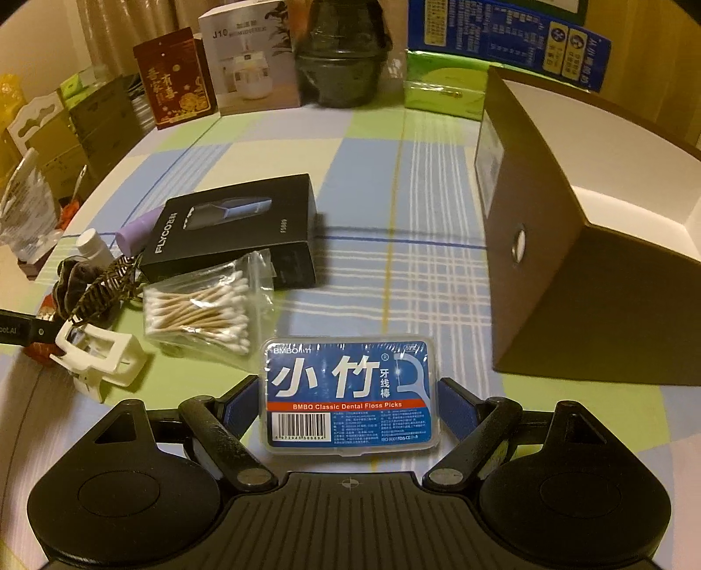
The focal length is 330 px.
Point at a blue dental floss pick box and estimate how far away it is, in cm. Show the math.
Location: (334, 397)
Edge pixels: (262, 398), (435, 394)
Apparent size = √((435 - 262)² + (398 - 394)²) = 173 px
Real size ≈ 7.0 cm
Depth = focal length · real size / apparent size = 330 · 7.0 / 173 = 13.4 cm
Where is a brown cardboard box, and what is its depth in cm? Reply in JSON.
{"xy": [592, 198], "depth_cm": 28.1}
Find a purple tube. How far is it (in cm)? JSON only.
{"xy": [132, 238], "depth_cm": 22.7}
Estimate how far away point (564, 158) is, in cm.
27.2
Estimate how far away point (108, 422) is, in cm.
6.7
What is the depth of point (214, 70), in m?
0.366
